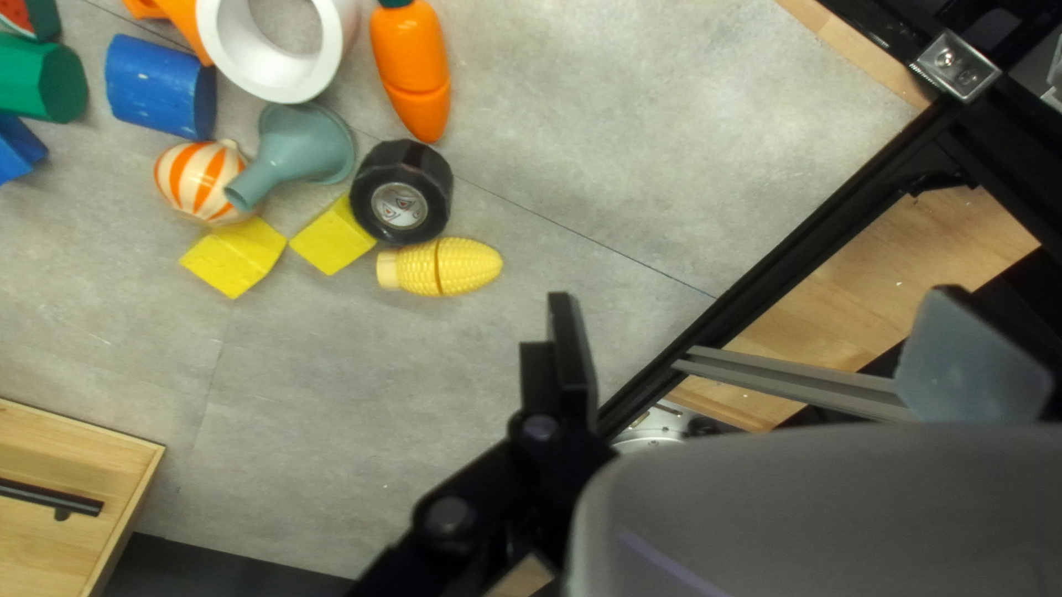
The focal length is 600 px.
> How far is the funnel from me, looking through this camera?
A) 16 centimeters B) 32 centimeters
B) 32 centimeters
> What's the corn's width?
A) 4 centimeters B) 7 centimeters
A) 4 centimeters
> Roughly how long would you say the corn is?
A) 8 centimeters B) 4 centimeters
A) 8 centimeters
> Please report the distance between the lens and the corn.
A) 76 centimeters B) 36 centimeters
B) 36 centimeters
